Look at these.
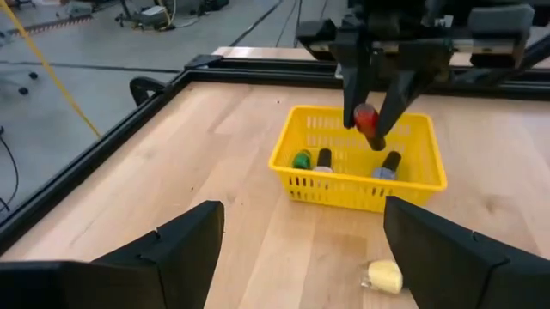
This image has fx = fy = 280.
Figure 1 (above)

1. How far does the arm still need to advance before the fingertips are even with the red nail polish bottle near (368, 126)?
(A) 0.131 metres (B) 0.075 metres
(A)
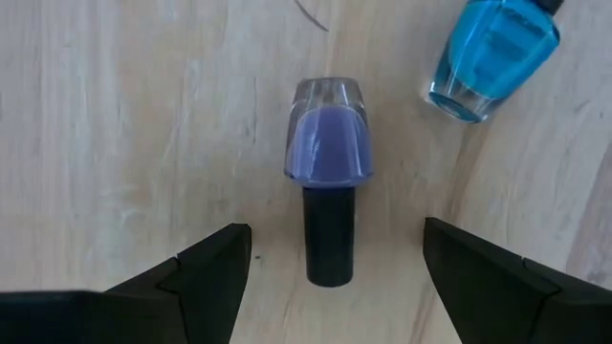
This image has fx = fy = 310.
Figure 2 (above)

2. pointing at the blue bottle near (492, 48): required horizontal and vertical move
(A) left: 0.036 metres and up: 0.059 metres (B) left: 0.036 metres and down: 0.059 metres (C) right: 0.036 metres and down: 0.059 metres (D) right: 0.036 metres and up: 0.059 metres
(D)
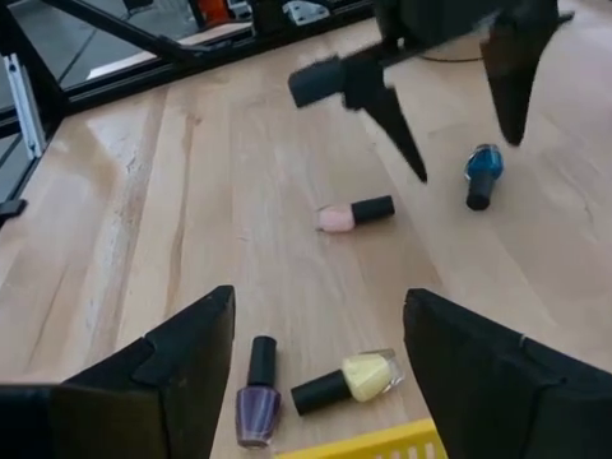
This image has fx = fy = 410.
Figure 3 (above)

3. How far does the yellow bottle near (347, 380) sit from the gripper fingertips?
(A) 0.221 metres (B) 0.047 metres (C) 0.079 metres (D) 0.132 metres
(D)
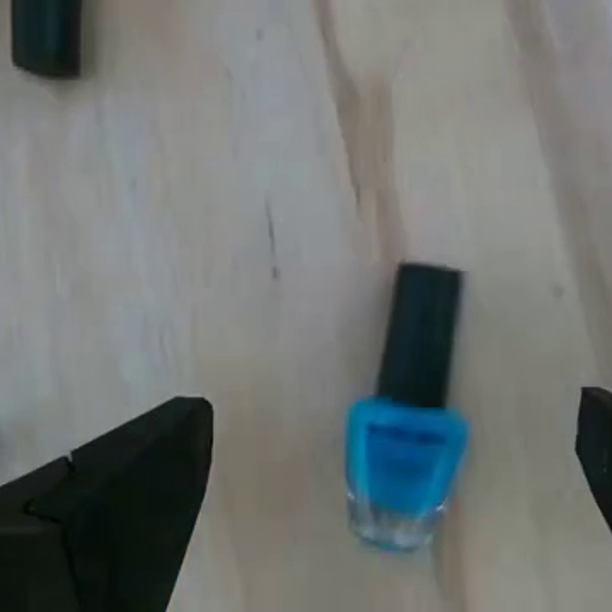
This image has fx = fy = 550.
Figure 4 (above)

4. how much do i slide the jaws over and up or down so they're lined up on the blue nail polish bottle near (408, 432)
Right: 0.004 metres and down: 0.011 metres.
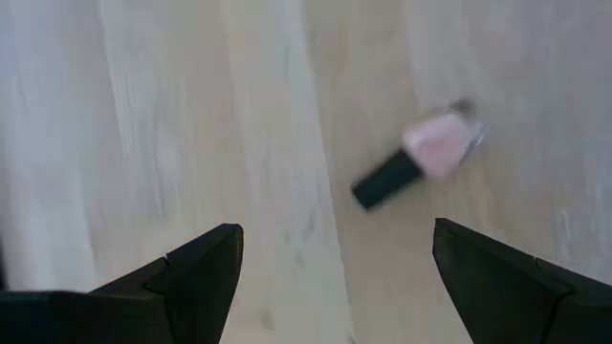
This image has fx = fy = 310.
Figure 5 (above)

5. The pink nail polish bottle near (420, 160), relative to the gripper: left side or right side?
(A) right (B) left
(A)
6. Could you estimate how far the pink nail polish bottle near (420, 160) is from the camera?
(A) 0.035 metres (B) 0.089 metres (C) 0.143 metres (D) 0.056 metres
(C)
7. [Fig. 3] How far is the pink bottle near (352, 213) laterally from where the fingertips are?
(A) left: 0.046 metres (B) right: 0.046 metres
(B)
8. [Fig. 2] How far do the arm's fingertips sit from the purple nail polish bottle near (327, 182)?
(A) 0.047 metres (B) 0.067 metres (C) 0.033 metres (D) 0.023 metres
(C)
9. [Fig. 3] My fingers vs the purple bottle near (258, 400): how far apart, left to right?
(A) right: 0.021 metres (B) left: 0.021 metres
(B)
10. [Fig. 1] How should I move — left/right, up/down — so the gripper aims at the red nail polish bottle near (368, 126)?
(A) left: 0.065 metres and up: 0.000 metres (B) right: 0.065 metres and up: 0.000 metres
(B)
